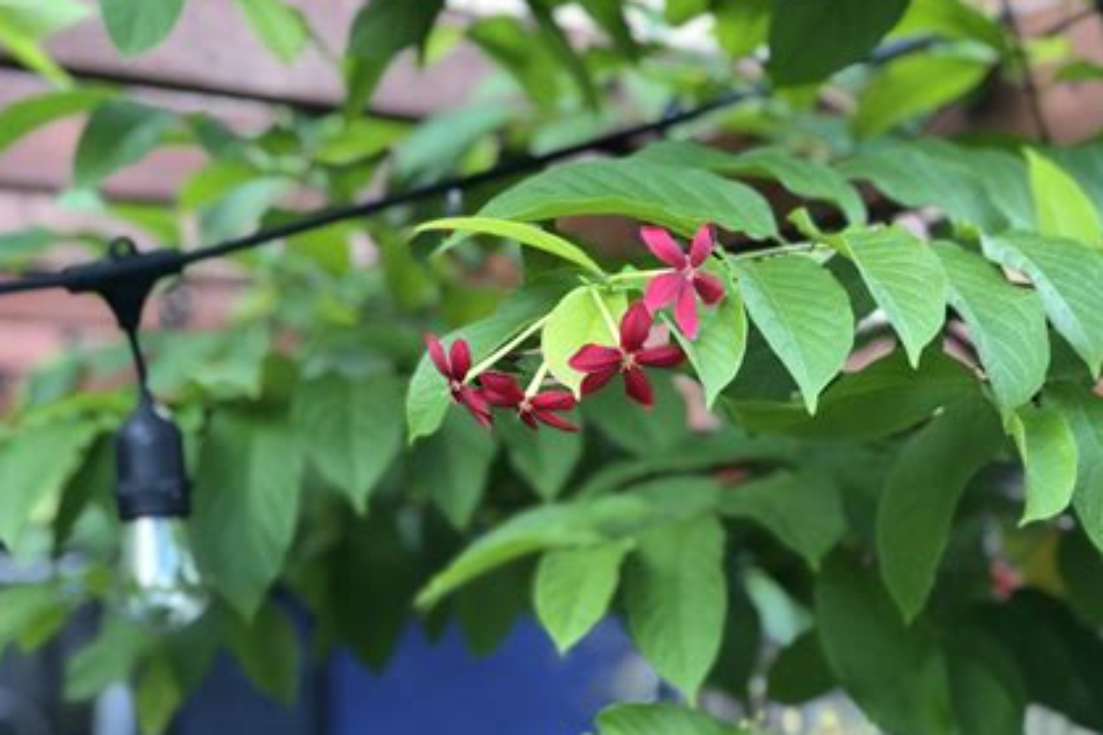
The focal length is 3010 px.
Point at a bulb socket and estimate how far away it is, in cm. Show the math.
Position in the image: (151, 465)
Edges: (145, 397), (156, 515)
Apparent span = sqrt((156 - 145)**2 + (515 - 397)**2) = 119 px
True span ~ 6.2 cm
Distance from the camera = focal length * true span / apparent span = 3010 * 6.2 / 119 = 156.8 cm
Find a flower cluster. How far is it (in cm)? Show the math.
Position in the image: (594, 355)
Edges: (468, 410), (718, 279)
Apparent span = sqrt((718 - 468)**2 + (410 - 279)**2) = 282 px
True span ~ 10.2 cm
Distance from the camera = focal length * true span / apparent span = 3010 * 10.2 / 282 = 108.9 cm
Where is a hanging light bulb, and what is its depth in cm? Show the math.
Position in the image: (156, 523)
Edges: (143, 392), (166, 631)
Apparent span = sqrt((166 - 143)**2 + (631 - 392)**2) = 240 px
True span ~ 12.9 cm
Distance from the camera = focal length * true span / apparent span = 3010 * 12.9 / 240 = 161.8 cm
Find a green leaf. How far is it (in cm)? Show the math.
Position in the image: (636, 198)
Edges: (497, 195), (768, 206)
Apparent span = sqrt((768 - 497)**2 + (206 - 195)**2) = 271 px
True span ~ 10.4 cm
Distance from the camera = focal length * true span / apparent span = 3010 * 10.4 / 271 = 115.5 cm
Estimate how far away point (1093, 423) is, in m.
1.204
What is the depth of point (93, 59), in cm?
214.4
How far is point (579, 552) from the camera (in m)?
1.502
